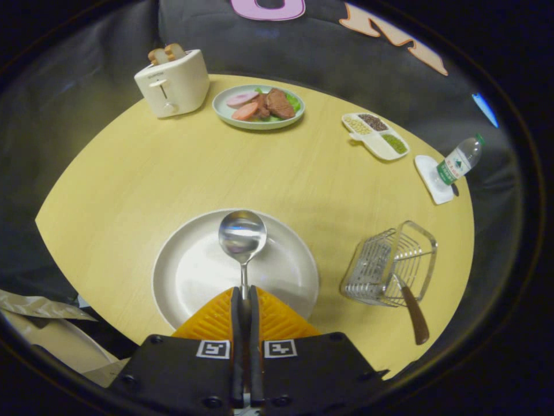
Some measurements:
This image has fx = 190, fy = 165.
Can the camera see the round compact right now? No
